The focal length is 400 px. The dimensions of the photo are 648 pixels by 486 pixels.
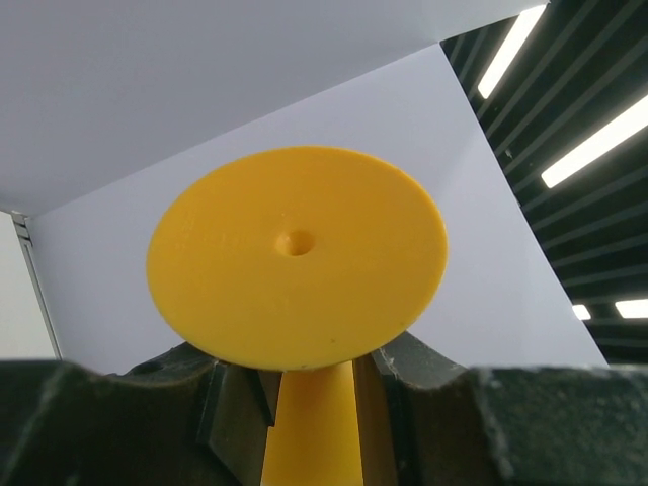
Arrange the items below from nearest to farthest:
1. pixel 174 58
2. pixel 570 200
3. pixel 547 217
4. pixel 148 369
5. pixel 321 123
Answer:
1. pixel 148 369
2. pixel 174 58
3. pixel 321 123
4. pixel 570 200
5. pixel 547 217

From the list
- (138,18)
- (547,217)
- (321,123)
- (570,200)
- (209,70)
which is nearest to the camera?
(138,18)

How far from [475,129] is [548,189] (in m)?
2.087

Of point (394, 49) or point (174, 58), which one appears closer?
point (174, 58)

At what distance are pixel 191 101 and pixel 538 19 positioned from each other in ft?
7.343

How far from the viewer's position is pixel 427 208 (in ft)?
0.330

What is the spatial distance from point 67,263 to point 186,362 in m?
0.869

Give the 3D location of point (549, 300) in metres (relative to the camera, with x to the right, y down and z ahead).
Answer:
(0.446, 0.107, 0.794)

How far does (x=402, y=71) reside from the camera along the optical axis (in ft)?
2.865

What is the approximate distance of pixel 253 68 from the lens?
70.4 cm

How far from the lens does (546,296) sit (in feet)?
2.609

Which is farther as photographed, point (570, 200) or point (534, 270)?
point (570, 200)

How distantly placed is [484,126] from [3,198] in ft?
9.945

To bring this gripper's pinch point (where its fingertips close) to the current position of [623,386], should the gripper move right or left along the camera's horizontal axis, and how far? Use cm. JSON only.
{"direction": "right", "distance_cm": 2.9}

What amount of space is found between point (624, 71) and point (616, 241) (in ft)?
3.052

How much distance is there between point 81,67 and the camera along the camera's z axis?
54.7 cm

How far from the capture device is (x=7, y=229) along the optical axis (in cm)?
70.4

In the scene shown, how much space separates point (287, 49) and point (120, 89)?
28.5cm

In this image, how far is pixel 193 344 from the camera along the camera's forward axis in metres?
0.079

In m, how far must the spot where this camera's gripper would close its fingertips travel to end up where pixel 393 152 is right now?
0.738

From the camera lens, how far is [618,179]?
2043 mm

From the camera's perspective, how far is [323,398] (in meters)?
0.119

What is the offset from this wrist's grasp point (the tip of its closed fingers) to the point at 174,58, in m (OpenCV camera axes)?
(-0.232, -0.307, 0.455)

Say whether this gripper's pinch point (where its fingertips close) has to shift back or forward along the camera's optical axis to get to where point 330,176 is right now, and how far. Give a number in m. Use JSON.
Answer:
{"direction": "back", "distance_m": 0.042}

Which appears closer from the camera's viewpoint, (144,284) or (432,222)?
(432,222)

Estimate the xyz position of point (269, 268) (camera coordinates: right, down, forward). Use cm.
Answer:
(-1.3, 0.5, 8.9)

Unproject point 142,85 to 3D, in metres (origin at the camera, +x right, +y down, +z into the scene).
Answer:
(-0.296, -0.257, 0.625)
